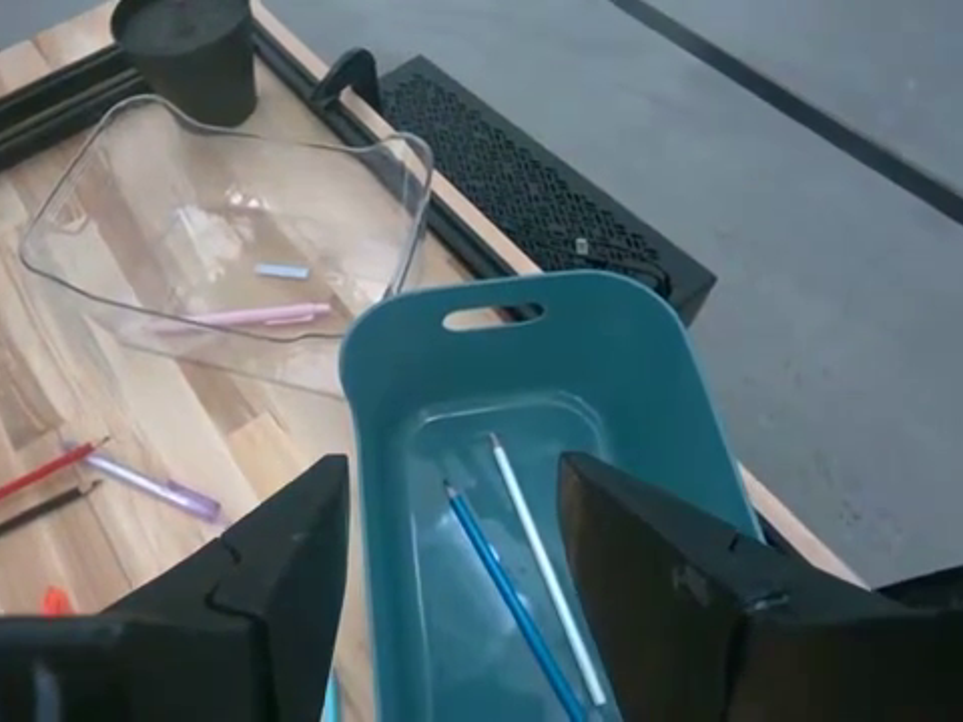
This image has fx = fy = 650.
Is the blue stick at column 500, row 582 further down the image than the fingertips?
yes

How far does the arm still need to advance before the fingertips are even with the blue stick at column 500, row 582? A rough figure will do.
23 centimeters

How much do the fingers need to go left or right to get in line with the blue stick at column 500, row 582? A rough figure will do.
right: 6 centimeters

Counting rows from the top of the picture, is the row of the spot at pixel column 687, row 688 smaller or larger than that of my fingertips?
larger

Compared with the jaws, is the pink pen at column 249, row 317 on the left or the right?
left

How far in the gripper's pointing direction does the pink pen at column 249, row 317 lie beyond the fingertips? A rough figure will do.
39 centimeters

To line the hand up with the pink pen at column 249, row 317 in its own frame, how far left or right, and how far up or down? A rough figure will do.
left: 12 centimeters and down: 9 centimeters

